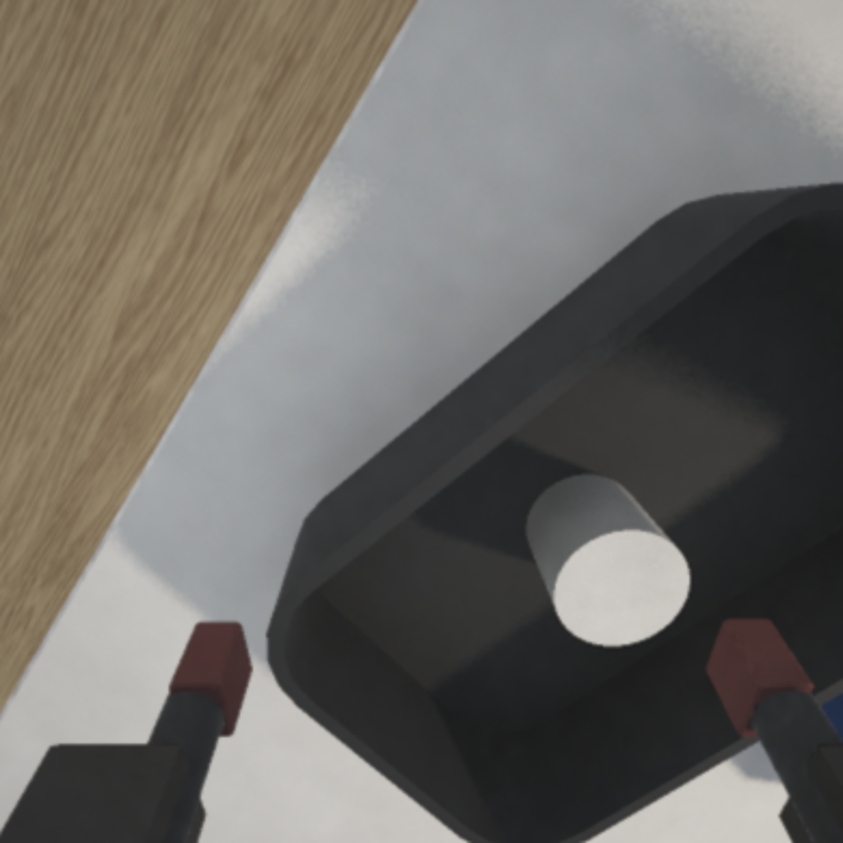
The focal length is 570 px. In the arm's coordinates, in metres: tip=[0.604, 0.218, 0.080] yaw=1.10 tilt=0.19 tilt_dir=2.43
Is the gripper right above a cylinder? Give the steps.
Cylinder: pixel (606, 560)
Going straight down, the gripper lands at: (439, 441)
Gap right in the picture ≈ 0.052 m
Gap up in the picture ≈ -0.027 m
Picture right, in the arm's axes = (cos(yaw), sin(yaw)) = (cos(1.10), sin(1.10)) = (0.454, 0.891)
Picture up, in the arm's axes = (-sin(yaw), cos(yaw)) = (-0.891, 0.454)
Move = gap right * picture right + gap up * picture up = 0.052 * (0.454, 0.891) + (-0.027) * (-0.891, 0.454) = (0.048, 0.034) m
Goal = tip + move = (0.604, 0.218) + (0.048, 0.034) = (0.652, 0.252) m
Distance to move = sqrt(0.048^2 + 0.034^2) = 0.059 m
Lined up (within 0.02 m)? 0.059 >= 0.02, so no
